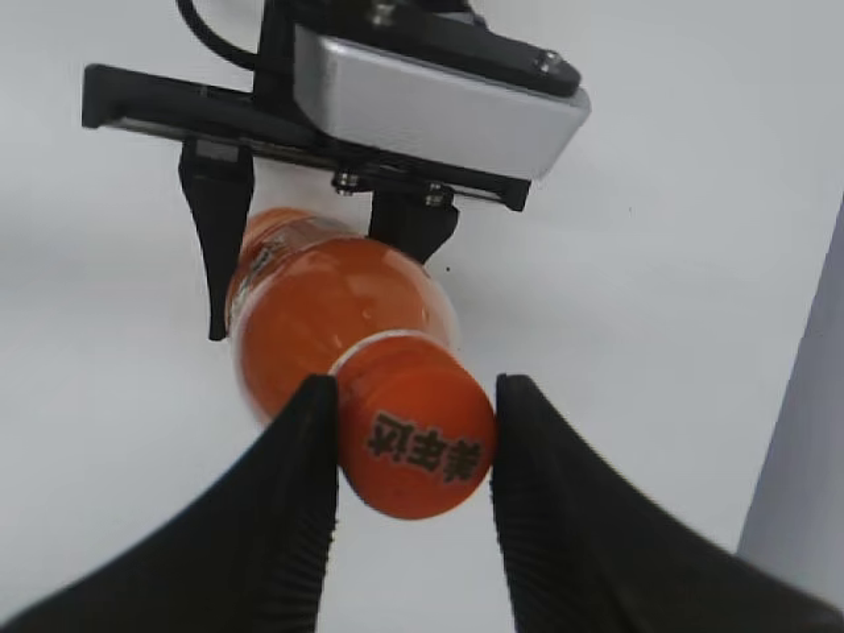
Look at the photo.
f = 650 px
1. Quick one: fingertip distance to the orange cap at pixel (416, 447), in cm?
0.8cm
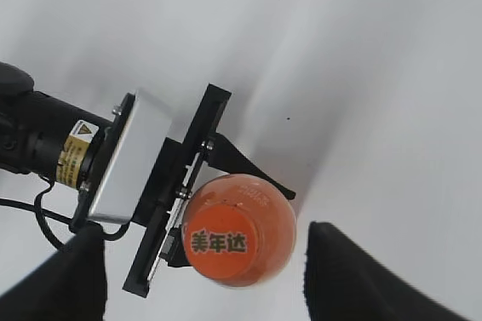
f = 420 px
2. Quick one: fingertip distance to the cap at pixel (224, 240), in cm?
4.1cm
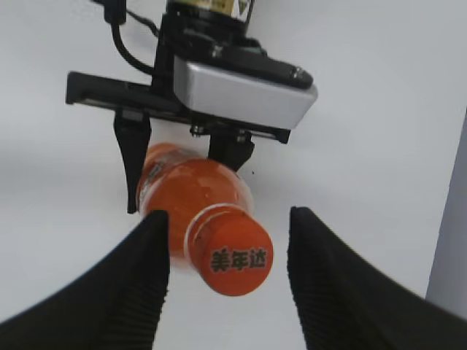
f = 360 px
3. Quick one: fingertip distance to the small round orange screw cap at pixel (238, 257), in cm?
1.8cm
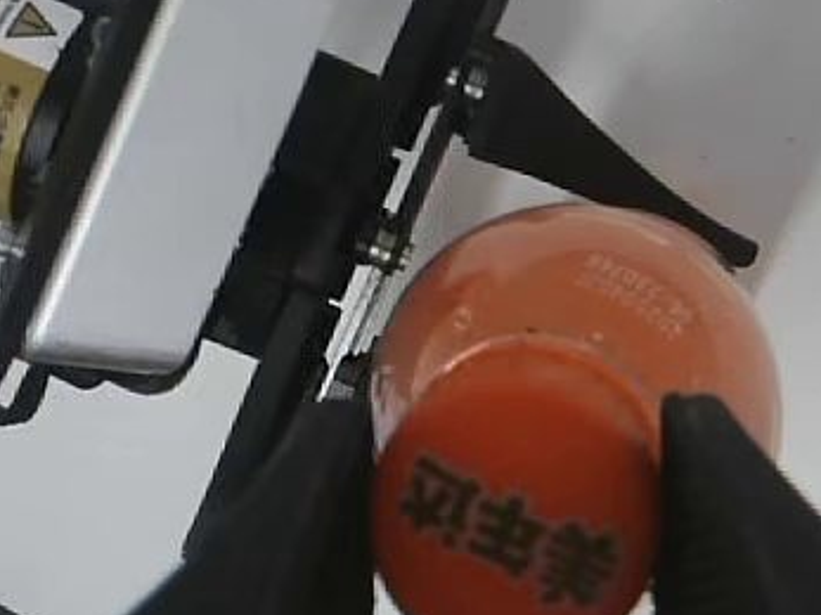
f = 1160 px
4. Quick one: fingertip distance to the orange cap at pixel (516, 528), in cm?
1.1cm
